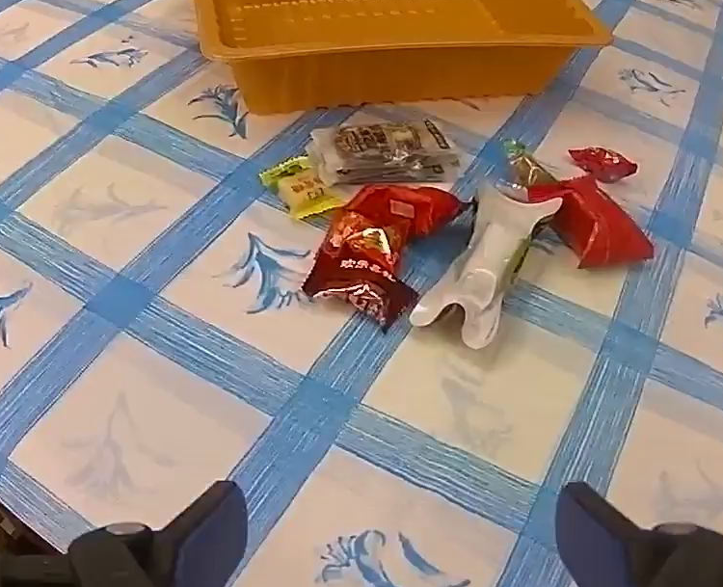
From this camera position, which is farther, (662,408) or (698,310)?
(698,310)

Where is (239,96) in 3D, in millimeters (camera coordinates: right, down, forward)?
(-85, -136, 480)

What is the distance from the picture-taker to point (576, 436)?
1.047 ft

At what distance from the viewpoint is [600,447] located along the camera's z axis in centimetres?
31.4

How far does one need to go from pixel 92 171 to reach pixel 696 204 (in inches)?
15.43

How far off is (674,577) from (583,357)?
0.924 ft

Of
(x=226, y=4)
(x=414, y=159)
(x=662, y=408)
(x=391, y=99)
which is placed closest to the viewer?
(x=662, y=408)

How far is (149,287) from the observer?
14.25 inches

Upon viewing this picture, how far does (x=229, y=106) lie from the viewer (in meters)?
0.472

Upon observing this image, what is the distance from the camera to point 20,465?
0.288 metres

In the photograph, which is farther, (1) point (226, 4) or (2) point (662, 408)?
(1) point (226, 4)

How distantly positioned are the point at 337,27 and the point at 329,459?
37.7cm

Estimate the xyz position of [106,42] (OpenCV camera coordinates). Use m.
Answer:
(-0.204, -0.199, 0.523)

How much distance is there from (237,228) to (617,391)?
0.220 metres

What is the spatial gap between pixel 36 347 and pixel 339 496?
0.168 meters

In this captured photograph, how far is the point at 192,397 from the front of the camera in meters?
0.319

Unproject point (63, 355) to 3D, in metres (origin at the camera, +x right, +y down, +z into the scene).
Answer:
(-0.146, 0.029, 0.329)

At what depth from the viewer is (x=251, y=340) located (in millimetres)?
344

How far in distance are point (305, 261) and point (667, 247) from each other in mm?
220

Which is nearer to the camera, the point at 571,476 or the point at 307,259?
the point at 571,476

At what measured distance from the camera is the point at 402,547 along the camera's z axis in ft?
0.913

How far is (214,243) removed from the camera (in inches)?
15.16

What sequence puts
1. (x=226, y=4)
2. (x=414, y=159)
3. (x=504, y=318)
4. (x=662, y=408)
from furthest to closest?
1. (x=226, y=4)
2. (x=414, y=159)
3. (x=504, y=318)
4. (x=662, y=408)
